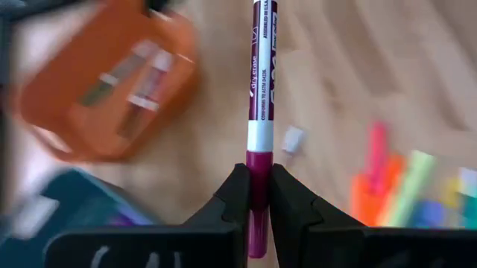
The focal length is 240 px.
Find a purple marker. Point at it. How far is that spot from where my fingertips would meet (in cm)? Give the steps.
Where the fingertips would meet: pixel (262, 178), depth ~ 11.0 cm
Purple marker: pixel (264, 36), depth ~ 9.8 cm
Forward = object depth - fingertip depth = 9.8 - 11.0 = -1.2 cm
Right of the fingertips ~ 0.0 cm
Down from the fingertips ~ -6.0 cm
Total distance = sqrt(forward**2 + right**2 + down**2) = sqrt((-1.2)**2 + 0.0**2 + (-6.0)**2) = 6.1 cm
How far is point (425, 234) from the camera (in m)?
0.036
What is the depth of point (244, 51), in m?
0.343
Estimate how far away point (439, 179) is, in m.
0.265
